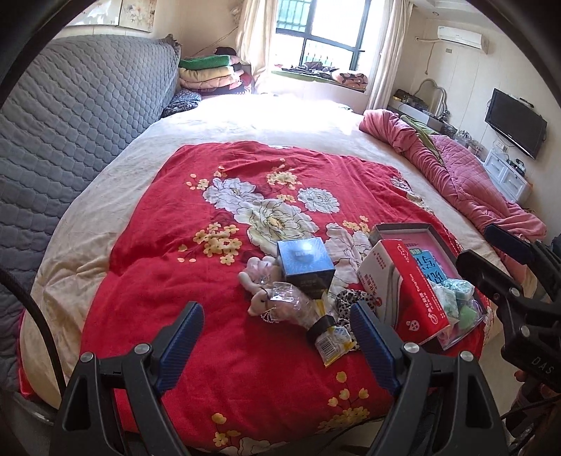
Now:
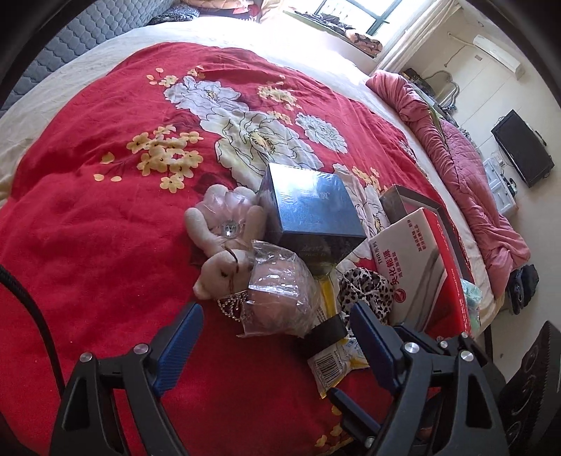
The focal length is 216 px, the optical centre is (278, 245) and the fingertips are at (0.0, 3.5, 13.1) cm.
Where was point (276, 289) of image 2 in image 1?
[283, 300]
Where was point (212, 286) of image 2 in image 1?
[257, 308]
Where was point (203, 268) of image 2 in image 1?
[251, 300]
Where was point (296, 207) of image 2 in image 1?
[293, 262]
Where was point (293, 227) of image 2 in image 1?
[292, 273]
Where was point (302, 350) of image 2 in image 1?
[309, 337]
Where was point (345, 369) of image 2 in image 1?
[340, 349]
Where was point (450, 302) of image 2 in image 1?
[408, 297]
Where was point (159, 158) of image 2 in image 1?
[216, 245]
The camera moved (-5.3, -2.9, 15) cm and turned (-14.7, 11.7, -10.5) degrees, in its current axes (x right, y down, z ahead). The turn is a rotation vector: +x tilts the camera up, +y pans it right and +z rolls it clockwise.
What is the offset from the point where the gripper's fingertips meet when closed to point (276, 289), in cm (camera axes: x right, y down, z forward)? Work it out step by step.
Same point in image 1: (283, 300)
Lens distortion: small
Without the rotation = (283, 300) rotated by (14.7, -11.7, 10.5) degrees = (234, 240)
Disparity in y = 240 - 289 = -49 px
Pixels from centre = 240 - 245 = -5 px
Depth = (focal length * move down - pixels from centre * move ahead) / disparity = (216 * (-2.9) - (-5) * 15) / (-49) = (-626.4 - (-75)) / (-49) = -551.4 / (-49) = 11.3 cm
Right of the camera = (x - centre x) * depth / focal length = (276 - 278) * 11.3 / 216 = -0.1 cm
Down from the camera = (y - centre y) * depth / focal length = (289 - 245) * 11.3 / 216 = 2.3 cm
Offset = (right, down, depth) - fingertips = (-0.1, 2.3, 11.3) - (0.0, 3.5, 13.1) = (-0.1, -1.2, -1.8) cm
Would the fingertips close on that exact spot? maybe
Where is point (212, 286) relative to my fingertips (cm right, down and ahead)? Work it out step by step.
Same point in image 1: (257, 308)
Lens distortion: small
Without the rotation = (257, 308) rotated by (14.7, -11.7, 10.5) degrees = (206, 244)
Disparity in y = 244 - 286 = -42 px
Pixels from centre = 244 - 245 = -1 px
Depth = (focal length * move down - pixels from centre * move ahead) / disparity = (216 * (-2.9) - (-1) * 15) / (-42) = (-626.4 - (-15)) / (-42) = -611.4 / (-42) = 14.6 cm
Right of the camera ≈ -4.6 cm
Down from the camera ≈ 2.9 cm
Offset = (right, down, depth) - fingertips = (-4.6, 2.9, 14.6) - (0.0, 3.5, 13.1) = (-4.6, -0.6, 1.5) cm
Would the fingertips close on that exact spot? no
